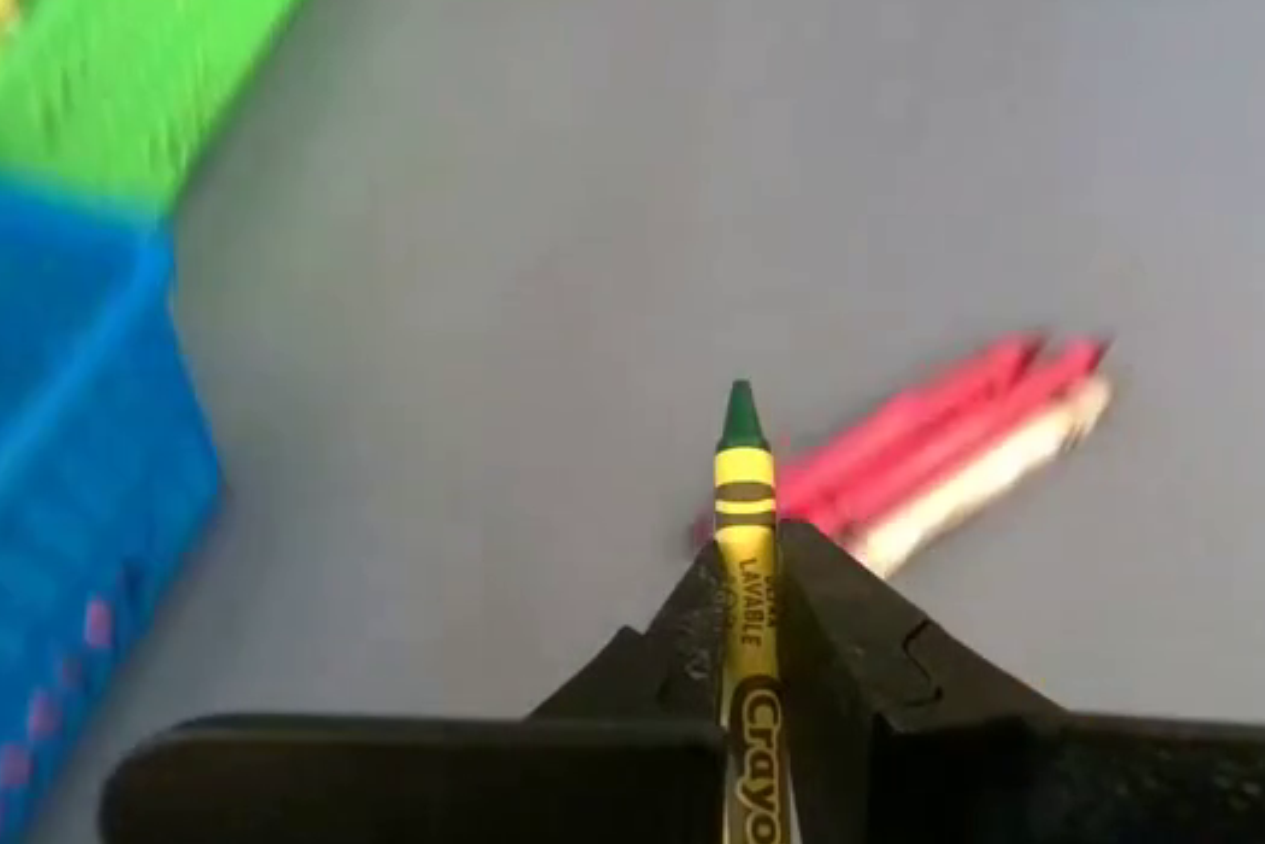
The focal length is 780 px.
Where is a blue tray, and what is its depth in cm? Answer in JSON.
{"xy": [39, 449], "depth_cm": 9.2}
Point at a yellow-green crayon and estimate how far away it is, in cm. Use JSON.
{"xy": [745, 558], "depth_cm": 9.3}
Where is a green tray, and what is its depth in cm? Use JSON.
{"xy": [87, 112], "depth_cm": 14.5}
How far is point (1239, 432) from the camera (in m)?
0.167
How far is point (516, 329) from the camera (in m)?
0.172
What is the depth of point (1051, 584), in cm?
14.8
